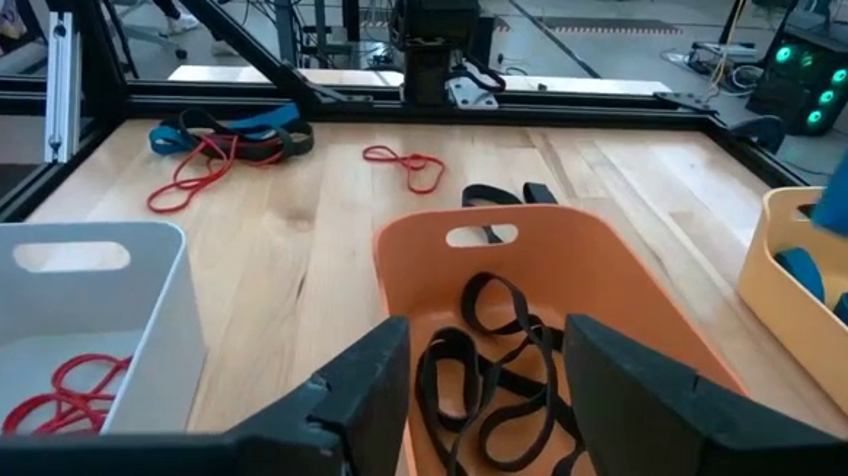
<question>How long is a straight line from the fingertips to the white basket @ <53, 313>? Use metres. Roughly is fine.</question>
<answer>approximately 0.29 metres</answer>
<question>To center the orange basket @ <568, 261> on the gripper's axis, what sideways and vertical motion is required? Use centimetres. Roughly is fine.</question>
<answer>right 8 centimetres / down 5 centimetres</answer>
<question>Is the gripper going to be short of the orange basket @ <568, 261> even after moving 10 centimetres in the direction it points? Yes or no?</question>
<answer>yes</answer>
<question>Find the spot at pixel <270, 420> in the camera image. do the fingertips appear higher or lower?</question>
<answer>higher</answer>
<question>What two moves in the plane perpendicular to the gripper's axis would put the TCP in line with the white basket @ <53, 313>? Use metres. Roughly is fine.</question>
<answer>left 0.24 metres / down 0.07 metres</answer>
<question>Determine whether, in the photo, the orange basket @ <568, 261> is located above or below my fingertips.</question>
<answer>above</answer>
